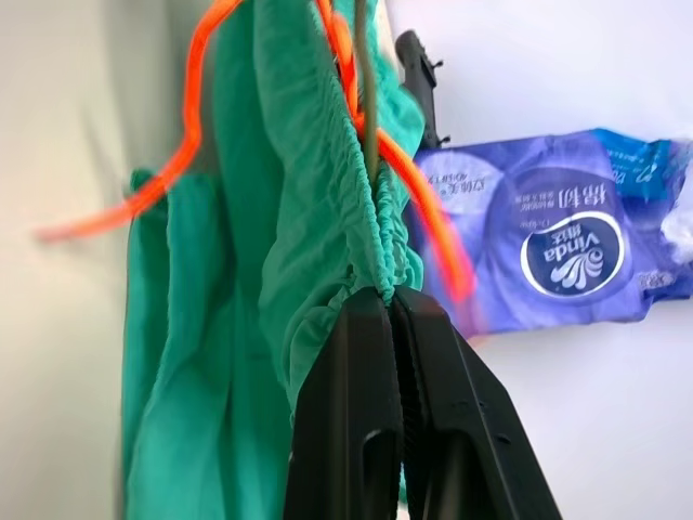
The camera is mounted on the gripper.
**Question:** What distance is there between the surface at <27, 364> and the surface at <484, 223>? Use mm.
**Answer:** 487

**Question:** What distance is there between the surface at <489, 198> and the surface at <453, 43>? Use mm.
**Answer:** 313

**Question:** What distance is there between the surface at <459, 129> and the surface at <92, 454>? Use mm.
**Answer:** 658

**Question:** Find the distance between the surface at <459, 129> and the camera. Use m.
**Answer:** 0.679

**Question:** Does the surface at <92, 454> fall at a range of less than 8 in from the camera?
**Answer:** yep

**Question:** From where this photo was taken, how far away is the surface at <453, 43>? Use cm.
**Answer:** 68.9

